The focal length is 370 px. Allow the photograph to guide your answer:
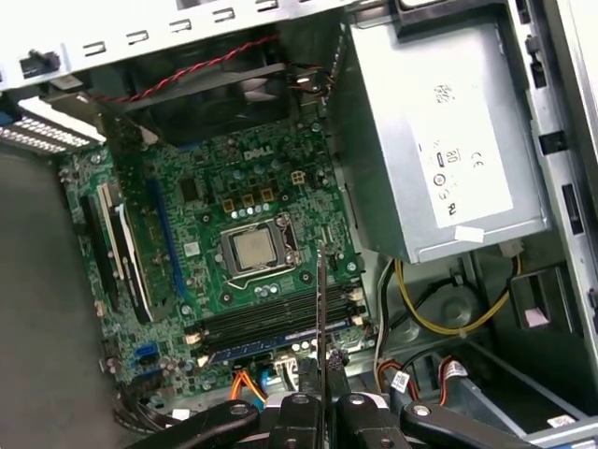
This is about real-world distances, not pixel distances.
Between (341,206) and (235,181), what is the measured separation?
0.099m

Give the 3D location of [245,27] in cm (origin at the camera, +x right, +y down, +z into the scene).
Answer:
(-2.6, -10.0, 18.3)

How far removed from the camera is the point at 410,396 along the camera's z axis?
285mm

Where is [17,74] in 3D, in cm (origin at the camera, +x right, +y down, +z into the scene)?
(-13.9, -7.7, 18.2)

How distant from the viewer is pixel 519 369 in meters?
0.299

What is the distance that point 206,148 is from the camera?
0.339 meters

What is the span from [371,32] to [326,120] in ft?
0.488

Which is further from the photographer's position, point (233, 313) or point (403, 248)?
point (233, 313)

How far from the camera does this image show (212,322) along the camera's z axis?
13.15 inches

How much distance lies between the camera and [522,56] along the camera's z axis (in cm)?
18.9

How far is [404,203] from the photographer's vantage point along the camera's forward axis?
199 millimetres

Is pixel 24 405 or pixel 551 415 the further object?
pixel 24 405

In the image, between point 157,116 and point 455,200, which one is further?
point 157,116

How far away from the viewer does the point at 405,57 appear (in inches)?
7.80

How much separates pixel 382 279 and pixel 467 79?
187 mm

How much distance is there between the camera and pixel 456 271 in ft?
1.155

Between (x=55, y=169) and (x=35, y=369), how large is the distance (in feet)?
0.583

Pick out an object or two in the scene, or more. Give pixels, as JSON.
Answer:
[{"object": "ram", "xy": [320, 299]}]
